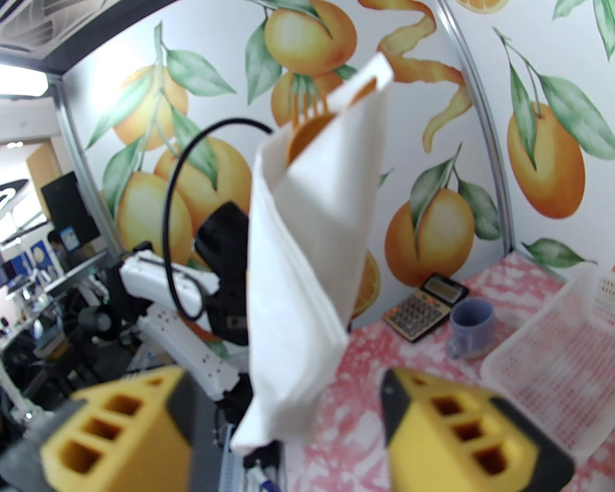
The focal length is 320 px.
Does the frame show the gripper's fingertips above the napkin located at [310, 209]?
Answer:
no
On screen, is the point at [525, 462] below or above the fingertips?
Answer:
below
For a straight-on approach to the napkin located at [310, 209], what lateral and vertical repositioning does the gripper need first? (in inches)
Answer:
right: 0.2 in, up: 1.5 in
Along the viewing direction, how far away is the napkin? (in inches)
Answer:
around 4.8 in
